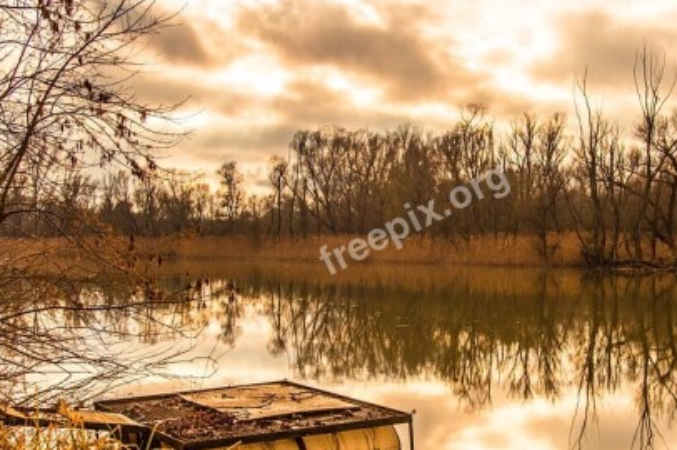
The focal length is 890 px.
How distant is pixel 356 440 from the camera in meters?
9.34

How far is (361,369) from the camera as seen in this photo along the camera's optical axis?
16.1 metres

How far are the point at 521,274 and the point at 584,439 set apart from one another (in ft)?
105

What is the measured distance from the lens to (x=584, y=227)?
50.0 meters

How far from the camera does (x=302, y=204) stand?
74.4 m

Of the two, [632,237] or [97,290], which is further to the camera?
[632,237]

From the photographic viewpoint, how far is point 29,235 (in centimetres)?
848

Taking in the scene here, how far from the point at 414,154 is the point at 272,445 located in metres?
60.3

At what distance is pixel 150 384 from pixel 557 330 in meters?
10.2

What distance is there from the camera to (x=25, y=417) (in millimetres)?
6482

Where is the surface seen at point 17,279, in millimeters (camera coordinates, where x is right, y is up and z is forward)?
(-2847, -498, 8410)

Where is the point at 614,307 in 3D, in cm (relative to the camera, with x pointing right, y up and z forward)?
(824, -246, 2571)

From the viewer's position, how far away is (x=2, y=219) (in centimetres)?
818

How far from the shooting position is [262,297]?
32212 mm

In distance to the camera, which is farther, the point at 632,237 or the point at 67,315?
the point at 632,237

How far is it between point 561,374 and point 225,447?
8.70 metres

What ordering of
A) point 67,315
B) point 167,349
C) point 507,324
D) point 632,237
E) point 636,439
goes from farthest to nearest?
point 632,237, point 507,324, point 167,349, point 636,439, point 67,315

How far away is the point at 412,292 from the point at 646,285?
9835mm

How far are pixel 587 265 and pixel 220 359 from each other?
104ft

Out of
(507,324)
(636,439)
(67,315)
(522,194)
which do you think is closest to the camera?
(67,315)

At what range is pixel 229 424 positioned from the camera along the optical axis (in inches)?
369

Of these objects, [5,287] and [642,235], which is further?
[642,235]

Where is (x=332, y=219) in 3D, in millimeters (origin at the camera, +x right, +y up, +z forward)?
(-375, 451, 74491)
